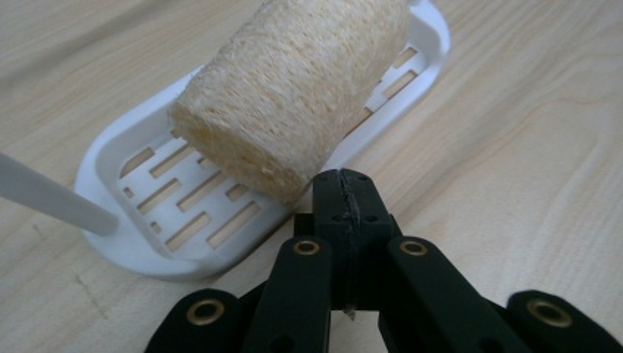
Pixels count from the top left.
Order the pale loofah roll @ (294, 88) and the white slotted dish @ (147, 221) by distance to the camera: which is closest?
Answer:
pale loofah roll
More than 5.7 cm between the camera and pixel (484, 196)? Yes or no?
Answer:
yes
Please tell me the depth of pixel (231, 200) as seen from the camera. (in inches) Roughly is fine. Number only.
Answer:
5
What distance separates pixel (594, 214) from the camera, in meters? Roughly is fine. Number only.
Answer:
0.13
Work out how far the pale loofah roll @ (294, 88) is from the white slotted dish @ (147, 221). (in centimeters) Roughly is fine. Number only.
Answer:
7
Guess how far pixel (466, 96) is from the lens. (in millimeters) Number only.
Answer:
149
